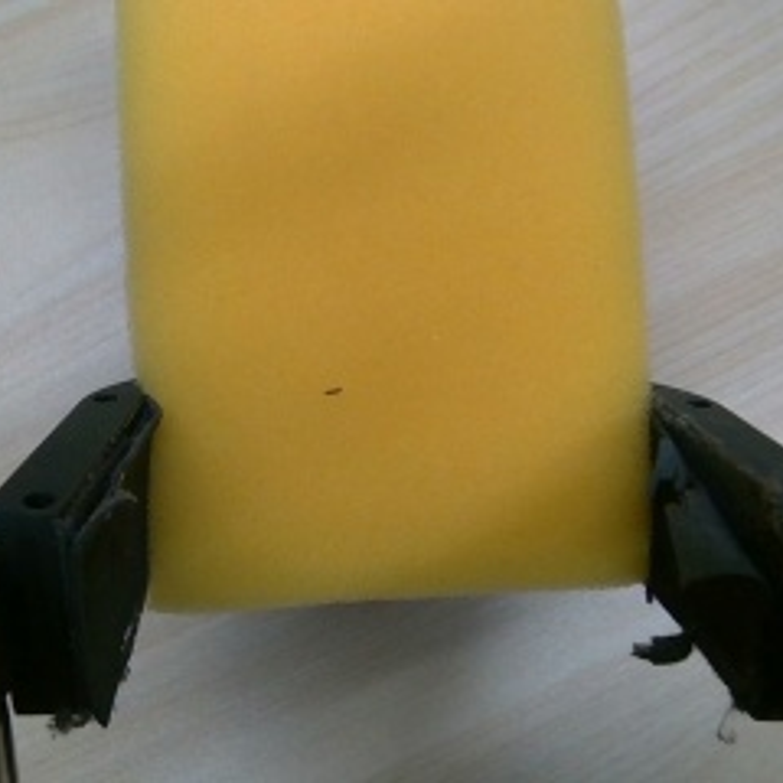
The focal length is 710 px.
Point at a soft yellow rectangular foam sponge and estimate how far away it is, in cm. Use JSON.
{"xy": [386, 301], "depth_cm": 9.2}
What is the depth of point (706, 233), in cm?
15.2
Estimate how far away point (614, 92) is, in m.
0.095
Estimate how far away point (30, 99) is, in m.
0.162
